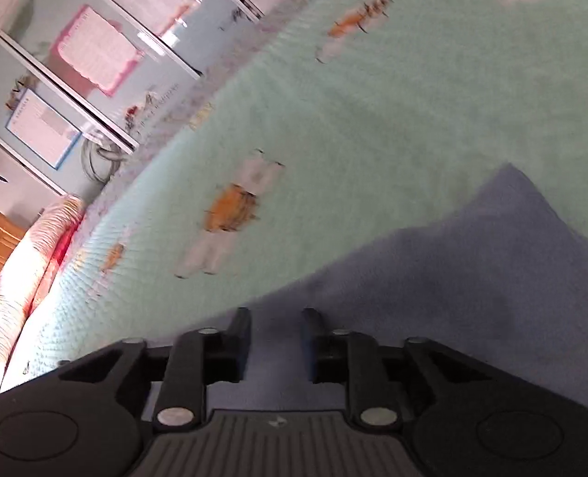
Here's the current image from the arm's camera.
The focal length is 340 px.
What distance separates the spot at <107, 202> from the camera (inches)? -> Roughly 43.4 in.
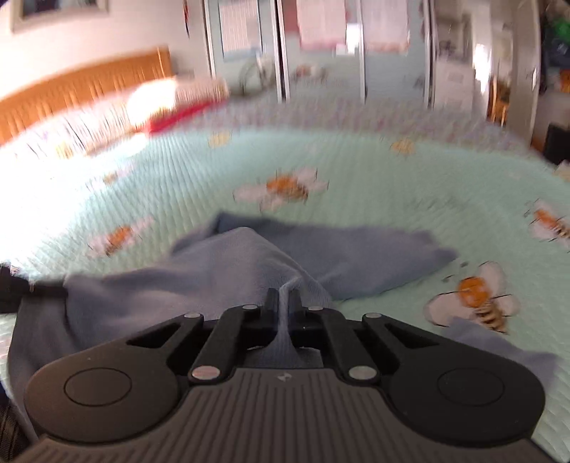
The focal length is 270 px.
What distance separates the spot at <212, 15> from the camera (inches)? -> Roughly 74.0 in.
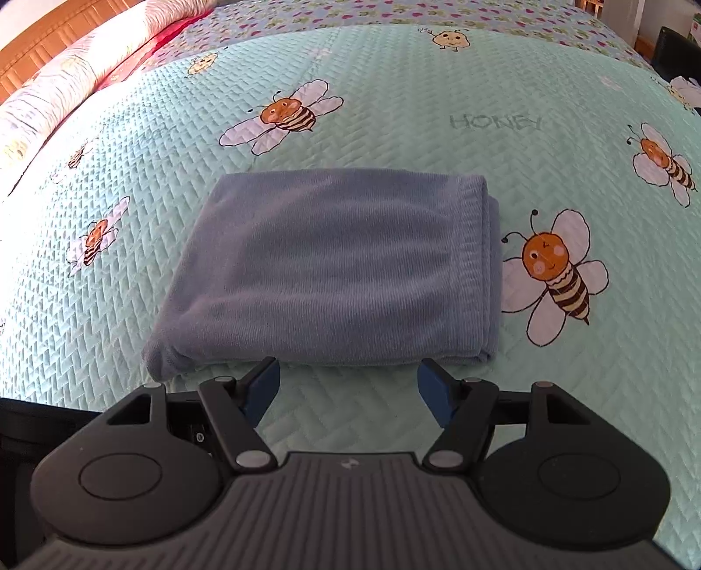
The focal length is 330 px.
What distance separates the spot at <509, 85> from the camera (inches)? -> Roughly 14.7 in.
